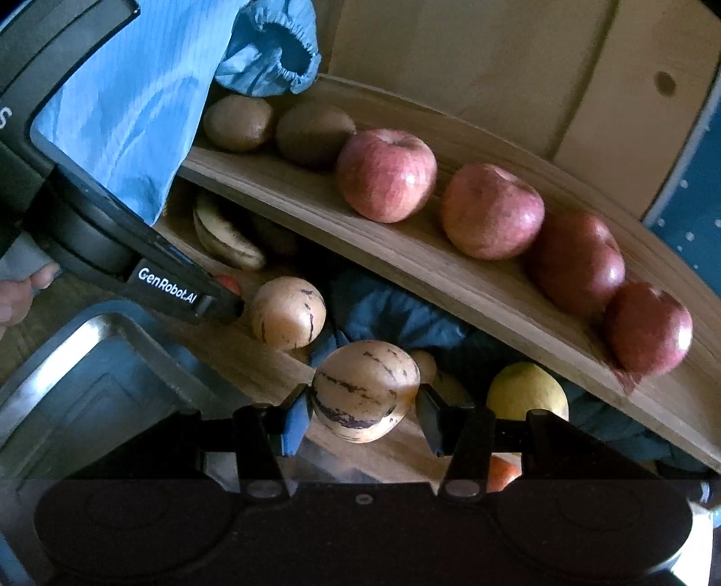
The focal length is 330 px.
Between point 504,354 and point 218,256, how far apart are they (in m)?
0.214

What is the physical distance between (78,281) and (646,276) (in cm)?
44.9

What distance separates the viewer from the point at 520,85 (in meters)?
0.193

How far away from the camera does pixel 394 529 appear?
44 mm

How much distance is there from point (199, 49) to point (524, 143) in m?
0.245

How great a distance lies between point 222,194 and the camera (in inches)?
8.81

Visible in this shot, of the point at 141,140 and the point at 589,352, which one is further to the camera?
the point at 141,140

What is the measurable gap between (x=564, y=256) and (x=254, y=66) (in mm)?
252

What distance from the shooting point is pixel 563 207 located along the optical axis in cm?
20.8

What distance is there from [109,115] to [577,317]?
0.348 metres

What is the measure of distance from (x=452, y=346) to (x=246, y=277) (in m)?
0.155

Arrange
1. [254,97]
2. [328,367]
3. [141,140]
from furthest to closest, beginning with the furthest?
[254,97] > [141,140] > [328,367]

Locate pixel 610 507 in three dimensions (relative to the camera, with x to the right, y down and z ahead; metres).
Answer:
(0.046, 0.038, 0.040)

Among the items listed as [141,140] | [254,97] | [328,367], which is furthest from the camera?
[254,97]

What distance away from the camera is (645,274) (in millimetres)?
195

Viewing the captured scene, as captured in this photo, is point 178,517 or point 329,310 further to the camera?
point 329,310

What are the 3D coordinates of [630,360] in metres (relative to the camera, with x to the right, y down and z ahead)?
(0.167, 0.039, 0.159)

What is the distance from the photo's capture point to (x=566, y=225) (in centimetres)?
18.0

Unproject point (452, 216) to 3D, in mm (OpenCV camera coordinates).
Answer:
(55, -46, 195)

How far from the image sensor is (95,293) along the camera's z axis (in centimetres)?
20.0

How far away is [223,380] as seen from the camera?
172 millimetres

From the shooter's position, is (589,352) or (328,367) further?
(589,352)

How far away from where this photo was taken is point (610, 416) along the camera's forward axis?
0.580 ft
